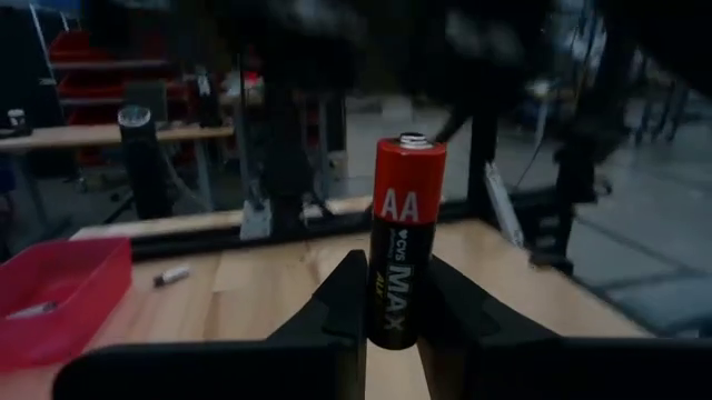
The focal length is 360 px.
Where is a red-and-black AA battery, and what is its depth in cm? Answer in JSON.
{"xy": [408, 157], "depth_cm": 7.4}
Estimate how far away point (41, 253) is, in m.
0.489
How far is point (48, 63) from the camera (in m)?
3.275
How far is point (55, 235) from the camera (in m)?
2.621
